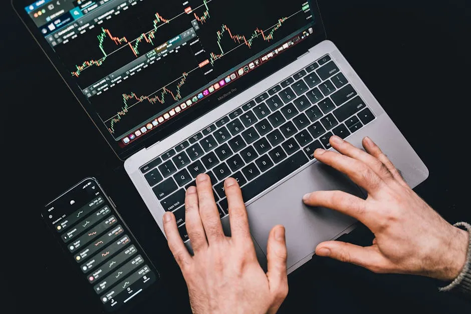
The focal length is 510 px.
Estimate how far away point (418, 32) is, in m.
0.704
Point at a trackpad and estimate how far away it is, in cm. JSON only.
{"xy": [301, 214], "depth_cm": 60.0}
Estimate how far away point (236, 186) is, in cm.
58.9
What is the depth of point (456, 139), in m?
0.684
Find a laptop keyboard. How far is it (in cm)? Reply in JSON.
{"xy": [260, 139], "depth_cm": 61.8}
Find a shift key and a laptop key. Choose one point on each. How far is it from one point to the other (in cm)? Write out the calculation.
Shift key: at (349, 109), depth ≈ 63.2 cm
Laptop key: at (274, 176), depth ≈ 60.8 cm
Gap across the image ≈ 12.6 cm
Depth gap = 63.2 − 60.8 = 2.4 cm
Distance = √(gap across the image² + depth gap²) = √(12.6² + 2.4²) = 12.8 cm
